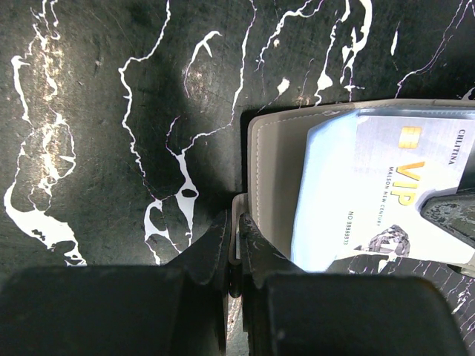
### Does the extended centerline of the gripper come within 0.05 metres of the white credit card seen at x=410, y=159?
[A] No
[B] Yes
[A]

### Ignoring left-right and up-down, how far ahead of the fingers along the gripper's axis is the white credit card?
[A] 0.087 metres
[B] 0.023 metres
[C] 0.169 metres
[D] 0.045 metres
[B]

